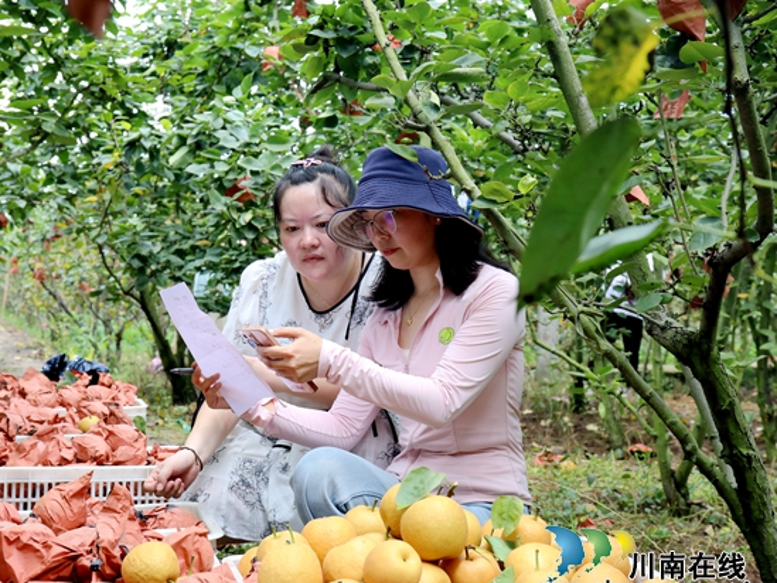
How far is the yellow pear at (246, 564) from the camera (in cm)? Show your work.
Edges: (255, 546), (243, 576)
Physical size ≈ 5.7 cm
Apparent size = √((255 − 243)² + (576 − 546)²) = 32 px
Focal length ≈ 800 px
Distance from the camera = focal length × physical size ÷ apparent size = 800 × 5.7 ÷ 32 = 142.5 cm
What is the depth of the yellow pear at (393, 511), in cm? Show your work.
Edges: (387, 489), (401, 537)
Physical size ≈ 8.2 cm
Apparent size = √((401 − 387)² + (537 − 489)²) = 50 px
Distance from the camera = focal length × physical size ÷ apparent size = 800 × 8.2 ÷ 50 = 131.2 cm
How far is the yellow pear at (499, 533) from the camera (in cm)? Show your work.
Edges: (482, 534), (517, 534)
Physical size ≈ 5.7 cm
Apparent size = 517 − 482 = 35 px
Distance from the camera = focal length × physical size ÷ apparent size = 800 × 5.7 ÷ 35 = 130.3 cm
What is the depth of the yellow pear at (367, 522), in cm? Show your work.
Edges: (344, 518), (382, 518)
Physical size ≈ 6.4 cm
Apparent size = 382 − 344 = 38 px
Distance from the camera = focal length × physical size ÷ apparent size = 800 × 6.4 ÷ 38 = 134.7 cm
